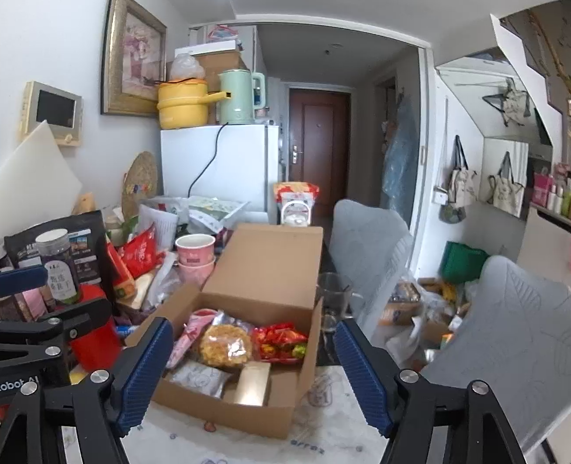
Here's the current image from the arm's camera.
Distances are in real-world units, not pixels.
Q: Determine the distance from the point at [445, 301] to the point at [378, 83].
A: roughly 2.38 m
Q: I wonder if the point at [378, 83] is further away from the camera than the point at [143, 60].
A: yes
Q: What's the camera depth reading for the point at [98, 187]?
A: roughly 0.72 m
Q: Estimate the camera's range to the point at [387, 76].
A: roughly 2.32 m
Q: Is the point at [445, 301] more distant from the camera than 3.8 m?
A: no
Q: I'd like the distance from the camera to the point at [466, 163].
A: roughly 1.71 m
Q: How far is the point at [143, 60] to the point at [266, 42]?
A: roughly 1.42 m
